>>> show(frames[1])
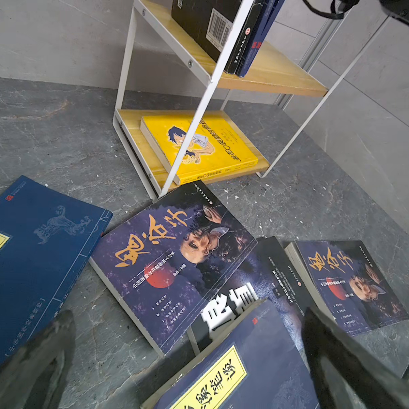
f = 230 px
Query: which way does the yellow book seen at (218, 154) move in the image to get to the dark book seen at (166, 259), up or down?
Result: down
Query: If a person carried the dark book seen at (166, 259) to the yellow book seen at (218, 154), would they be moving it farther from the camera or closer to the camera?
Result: farther
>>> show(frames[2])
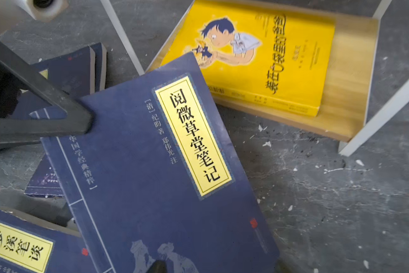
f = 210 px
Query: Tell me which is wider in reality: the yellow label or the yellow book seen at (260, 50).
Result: the yellow book
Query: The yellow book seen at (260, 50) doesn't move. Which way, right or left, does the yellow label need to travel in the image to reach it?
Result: right
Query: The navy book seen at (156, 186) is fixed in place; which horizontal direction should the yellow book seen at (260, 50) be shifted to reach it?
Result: left
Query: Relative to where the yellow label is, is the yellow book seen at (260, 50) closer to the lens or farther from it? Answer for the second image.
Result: farther
